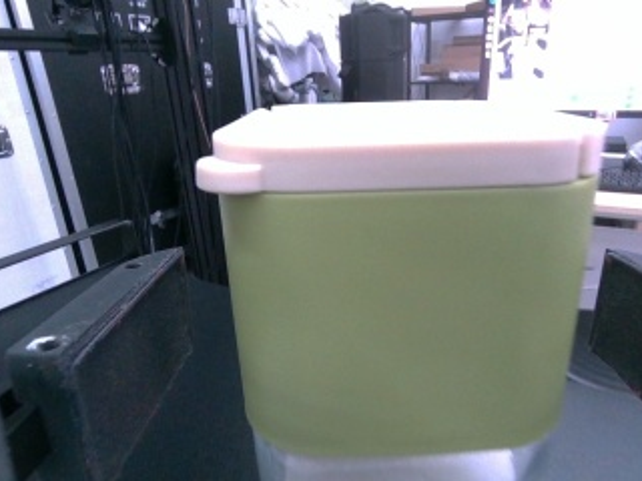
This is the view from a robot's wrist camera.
Give a pixel on any container, and its distance along the optical axis in inches.
=> (406, 309), 2.5 inches
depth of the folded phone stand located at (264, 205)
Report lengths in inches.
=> no folded phone stand in view
Of pixel (516, 85) and pixel (450, 43), which one is farther from the camera?
=> pixel (450, 43)
Find the depth of pixel (392, 419). Report lengths in inches.
=> 2.8 inches
